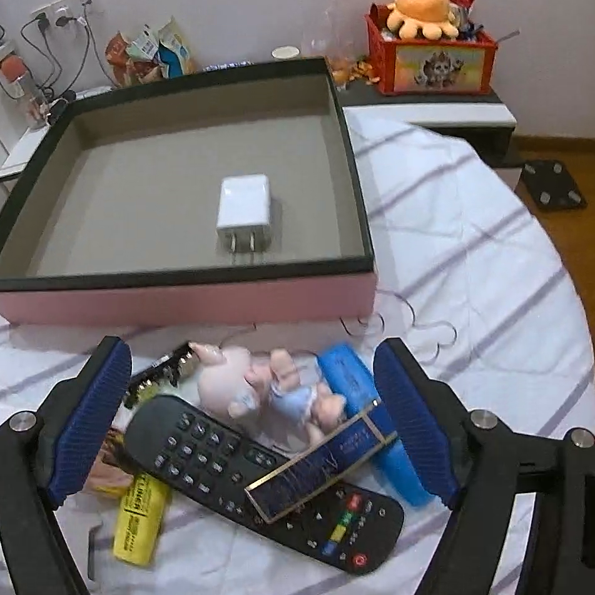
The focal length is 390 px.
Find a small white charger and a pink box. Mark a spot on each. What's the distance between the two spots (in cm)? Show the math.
Small white charger: pixel (244, 197), depth ≈ 27.6 cm
Pink box: pixel (102, 234), depth ≈ 31.2 cm
Gap in the image plane ≈ 12.4 cm
Depth gap = 31.2 − 27.6 = 3.6 cm
Distance = √(gap in the image plane² + depth gap²) = √(12.4² + 3.6²) = 12.9 cm
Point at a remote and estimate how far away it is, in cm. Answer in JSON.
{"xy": [349, 527], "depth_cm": 14.5}
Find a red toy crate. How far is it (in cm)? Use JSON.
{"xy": [436, 67], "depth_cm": 83.0}
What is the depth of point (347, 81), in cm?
96.8
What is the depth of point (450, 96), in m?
0.875
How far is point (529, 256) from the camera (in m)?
0.224
